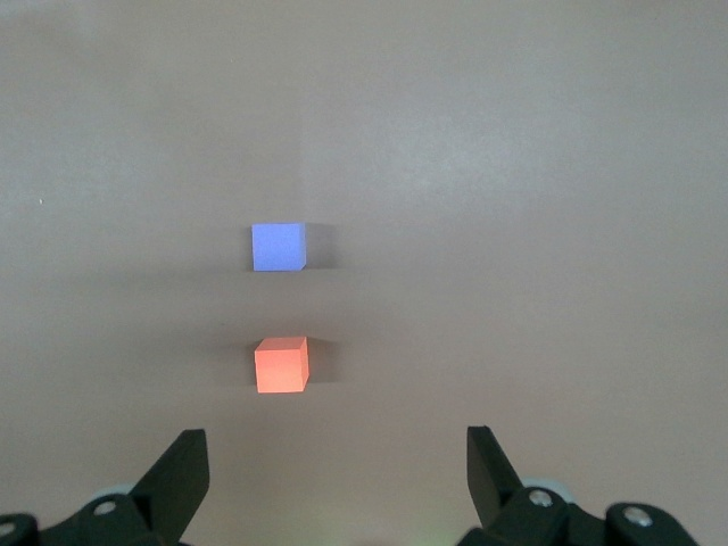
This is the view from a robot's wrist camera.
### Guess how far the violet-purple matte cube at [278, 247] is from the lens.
about 56.2 cm

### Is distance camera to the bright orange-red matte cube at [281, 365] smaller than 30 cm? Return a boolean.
false

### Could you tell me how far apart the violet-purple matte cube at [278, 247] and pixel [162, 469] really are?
about 45.3 cm

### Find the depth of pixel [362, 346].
about 64.8 cm

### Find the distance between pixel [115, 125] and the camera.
about 60.1 cm

